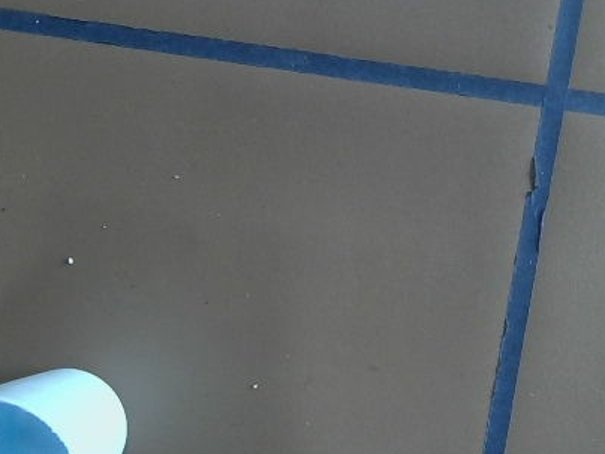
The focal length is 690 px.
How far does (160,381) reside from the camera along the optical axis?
1.095 feet

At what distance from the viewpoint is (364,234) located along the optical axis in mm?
325

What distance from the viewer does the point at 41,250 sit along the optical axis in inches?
13.13

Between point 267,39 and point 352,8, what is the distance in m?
0.042

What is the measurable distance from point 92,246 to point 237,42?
119mm

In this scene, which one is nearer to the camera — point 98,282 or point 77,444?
point 77,444

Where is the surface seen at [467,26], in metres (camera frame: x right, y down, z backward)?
(0.076, -0.092, -0.318)

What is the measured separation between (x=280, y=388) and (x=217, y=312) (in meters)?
0.047

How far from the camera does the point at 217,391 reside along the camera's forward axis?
1.091ft

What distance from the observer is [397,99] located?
1.054 feet

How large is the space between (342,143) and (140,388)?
6.01 inches

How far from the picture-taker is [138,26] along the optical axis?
32.5 cm

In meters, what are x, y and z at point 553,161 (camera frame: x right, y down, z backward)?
(0.116, -0.030, -0.319)

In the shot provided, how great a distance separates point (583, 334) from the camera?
32.2 cm

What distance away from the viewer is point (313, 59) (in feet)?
1.056

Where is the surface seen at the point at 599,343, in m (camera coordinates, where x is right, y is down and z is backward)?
(0.139, 0.055, -0.322)

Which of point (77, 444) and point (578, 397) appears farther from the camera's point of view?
point (578, 397)

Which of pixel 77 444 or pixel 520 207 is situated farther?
pixel 520 207

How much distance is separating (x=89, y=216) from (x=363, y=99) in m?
0.141

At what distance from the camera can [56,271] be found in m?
0.334

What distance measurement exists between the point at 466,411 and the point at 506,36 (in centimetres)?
17.5
